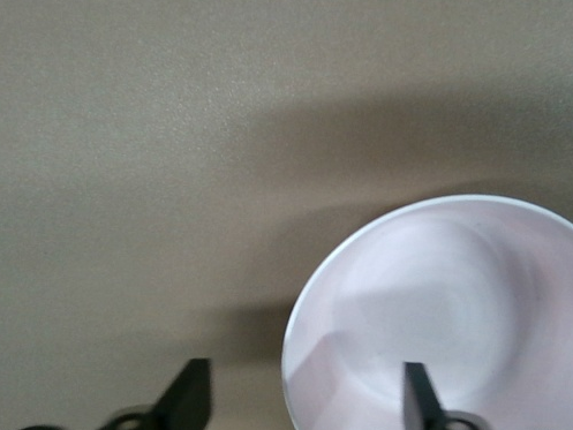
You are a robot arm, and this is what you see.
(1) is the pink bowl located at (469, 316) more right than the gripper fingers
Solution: yes
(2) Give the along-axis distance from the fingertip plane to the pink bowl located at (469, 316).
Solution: roughly 0.025 metres
